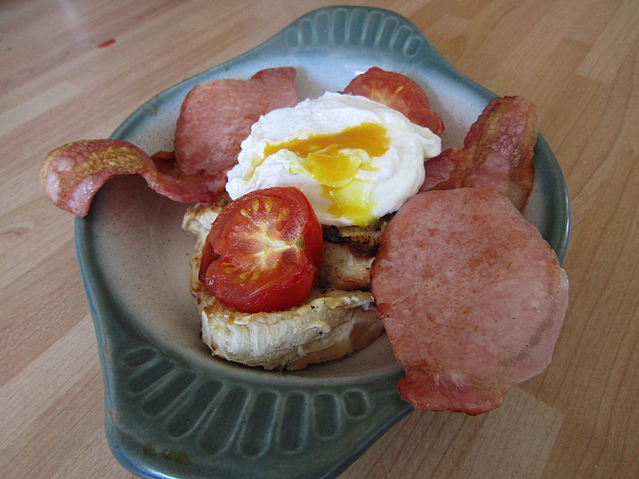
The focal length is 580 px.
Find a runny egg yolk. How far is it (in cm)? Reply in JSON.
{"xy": [341, 167], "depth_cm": 23.9}
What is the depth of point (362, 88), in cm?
29.4
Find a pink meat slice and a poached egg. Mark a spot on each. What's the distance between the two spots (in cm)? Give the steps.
Pink meat slice: at (467, 298), depth ≈ 20.2 cm
Poached egg: at (336, 156), depth ≈ 24.2 cm
Gap across the image ≈ 7.0 cm
Depth gap = 24.2 - 20.2 = 4.0 cm
Total distance = √(gap across the image² + depth gap²) = √(7.0² + 4.0²) = 8.1 cm
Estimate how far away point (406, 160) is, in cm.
24.5
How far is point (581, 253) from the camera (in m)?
0.268
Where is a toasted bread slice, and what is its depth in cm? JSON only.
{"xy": [284, 328], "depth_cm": 21.1}
